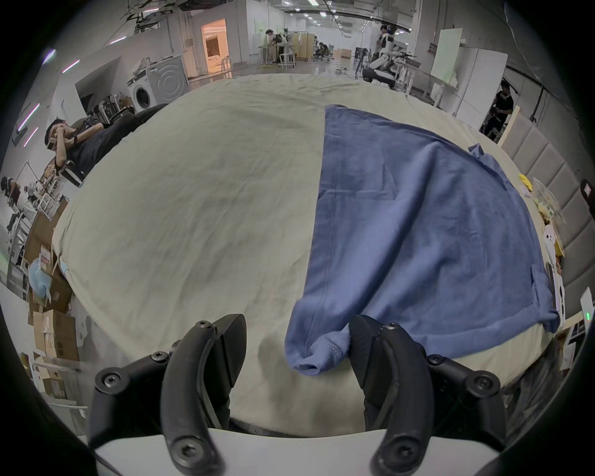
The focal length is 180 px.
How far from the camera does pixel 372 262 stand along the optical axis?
145 millimetres

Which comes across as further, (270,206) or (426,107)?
(426,107)

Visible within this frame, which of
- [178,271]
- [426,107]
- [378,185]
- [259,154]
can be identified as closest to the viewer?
[178,271]

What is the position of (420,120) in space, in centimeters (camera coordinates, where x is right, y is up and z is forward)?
(38.0, 36.5, 37.6)

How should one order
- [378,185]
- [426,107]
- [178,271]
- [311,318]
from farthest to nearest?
1. [426,107]
2. [378,185]
3. [178,271]
4. [311,318]

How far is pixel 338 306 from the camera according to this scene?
12.8 cm

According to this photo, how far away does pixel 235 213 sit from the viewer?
182 millimetres

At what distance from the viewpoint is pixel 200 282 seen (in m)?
0.143

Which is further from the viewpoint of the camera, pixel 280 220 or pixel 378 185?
pixel 378 185

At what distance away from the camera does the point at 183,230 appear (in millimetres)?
172

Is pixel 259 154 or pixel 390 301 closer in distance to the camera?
pixel 390 301

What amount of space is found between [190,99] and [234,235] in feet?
2.512

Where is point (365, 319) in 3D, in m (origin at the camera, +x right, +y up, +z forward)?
(0.044, -0.052, 0.100)

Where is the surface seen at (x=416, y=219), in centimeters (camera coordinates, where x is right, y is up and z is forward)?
(14.3, 2.3, 18.0)

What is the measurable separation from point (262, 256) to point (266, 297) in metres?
0.038

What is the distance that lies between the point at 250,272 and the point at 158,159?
0.313 meters

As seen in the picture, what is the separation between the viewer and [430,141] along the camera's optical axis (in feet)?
0.986

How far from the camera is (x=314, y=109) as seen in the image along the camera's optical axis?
0.333 metres

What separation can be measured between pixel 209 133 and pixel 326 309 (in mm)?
367

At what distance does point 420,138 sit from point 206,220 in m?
0.456

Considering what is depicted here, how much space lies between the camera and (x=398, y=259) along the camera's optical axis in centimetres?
15.3

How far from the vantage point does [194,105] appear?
1.375 ft

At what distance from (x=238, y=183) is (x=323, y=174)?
0.107 metres
